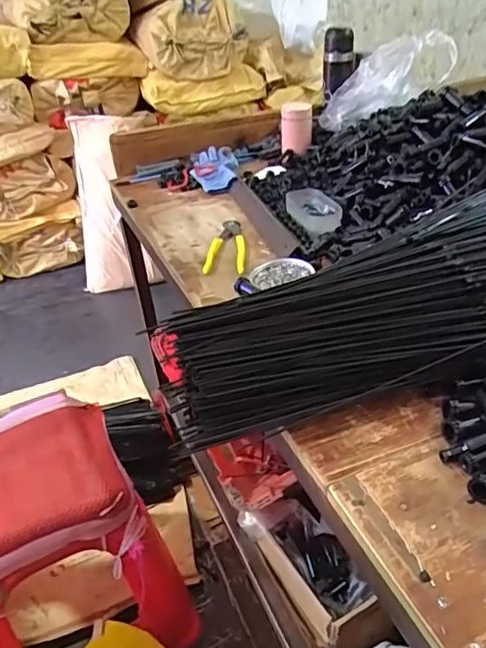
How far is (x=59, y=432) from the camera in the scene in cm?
91.3

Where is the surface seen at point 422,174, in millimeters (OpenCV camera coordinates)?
(278, -231, 836)

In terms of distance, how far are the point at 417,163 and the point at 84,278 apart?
5.324ft

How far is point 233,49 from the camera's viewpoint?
1.94 m

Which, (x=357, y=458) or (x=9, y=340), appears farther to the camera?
(x=9, y=340)

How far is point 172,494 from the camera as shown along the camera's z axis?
1.35 meters

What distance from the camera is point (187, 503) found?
4.355 ft

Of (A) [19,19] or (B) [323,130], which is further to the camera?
(A) [19,19]

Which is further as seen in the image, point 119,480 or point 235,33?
point 235,33

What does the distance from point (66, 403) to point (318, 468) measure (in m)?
0.61

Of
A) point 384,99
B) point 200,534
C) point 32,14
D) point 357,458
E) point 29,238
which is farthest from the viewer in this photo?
point 29,238

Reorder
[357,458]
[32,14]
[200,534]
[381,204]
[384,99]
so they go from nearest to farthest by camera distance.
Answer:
[357,458], [381,204], [384,99], [200,534], [32,14]

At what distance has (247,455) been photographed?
4.297 ft

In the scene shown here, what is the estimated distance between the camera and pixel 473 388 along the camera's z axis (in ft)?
1.76

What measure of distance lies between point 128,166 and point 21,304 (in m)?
1.15

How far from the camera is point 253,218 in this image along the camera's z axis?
0.95m

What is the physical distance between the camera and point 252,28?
6.436 feet

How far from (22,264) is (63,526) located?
1663mm

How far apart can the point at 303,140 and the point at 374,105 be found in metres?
0.16

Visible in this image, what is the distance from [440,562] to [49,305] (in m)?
1.93

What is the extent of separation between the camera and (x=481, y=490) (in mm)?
440

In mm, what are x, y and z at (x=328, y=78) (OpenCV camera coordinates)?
(180, -514, 1153)

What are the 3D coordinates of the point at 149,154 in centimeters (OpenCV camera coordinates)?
(-19.1, -34.7, 114.1)
